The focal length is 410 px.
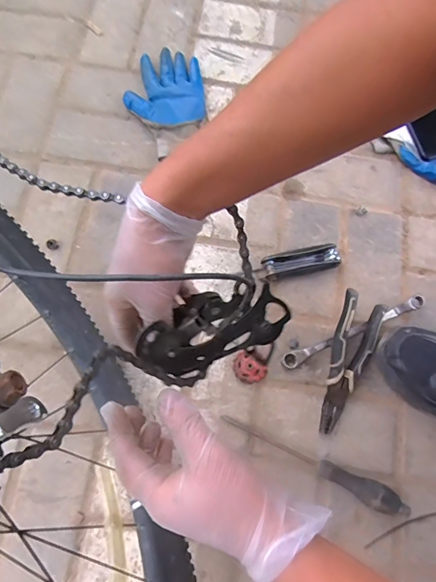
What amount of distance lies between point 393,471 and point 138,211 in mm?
480

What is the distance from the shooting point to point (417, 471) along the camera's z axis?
539 mm

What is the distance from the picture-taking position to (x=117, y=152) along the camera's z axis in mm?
662

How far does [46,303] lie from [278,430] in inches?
13.48

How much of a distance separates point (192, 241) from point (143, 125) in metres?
0.44

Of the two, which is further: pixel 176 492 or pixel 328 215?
pixel 328 215

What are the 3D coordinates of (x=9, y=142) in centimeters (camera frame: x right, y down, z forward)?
(-33.8, -24.1, 66.0)

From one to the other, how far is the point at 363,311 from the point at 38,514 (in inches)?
20.35

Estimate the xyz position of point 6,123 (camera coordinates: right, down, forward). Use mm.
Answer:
(-348, -275, 669)

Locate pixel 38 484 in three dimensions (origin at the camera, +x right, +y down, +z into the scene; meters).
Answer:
(-0.234, 0.252, 0.529)

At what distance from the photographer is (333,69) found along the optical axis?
0.24 meters

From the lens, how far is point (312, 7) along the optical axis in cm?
75.0

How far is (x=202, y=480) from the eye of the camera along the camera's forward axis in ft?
0.88

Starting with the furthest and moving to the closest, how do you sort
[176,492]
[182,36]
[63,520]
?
[182,36], [63,520], [176,492]

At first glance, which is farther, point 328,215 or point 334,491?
point 328,215

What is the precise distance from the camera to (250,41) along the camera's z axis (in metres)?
0.73

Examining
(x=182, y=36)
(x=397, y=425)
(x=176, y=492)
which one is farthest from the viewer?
(x=182, y=36)

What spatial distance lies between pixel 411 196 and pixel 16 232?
58.1cm

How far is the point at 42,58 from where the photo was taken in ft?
2.33

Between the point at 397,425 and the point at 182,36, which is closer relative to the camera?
the point at 397,425

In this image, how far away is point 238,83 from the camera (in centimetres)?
70.7

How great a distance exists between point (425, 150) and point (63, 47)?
2.102 feet

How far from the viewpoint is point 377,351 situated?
22.03 inches
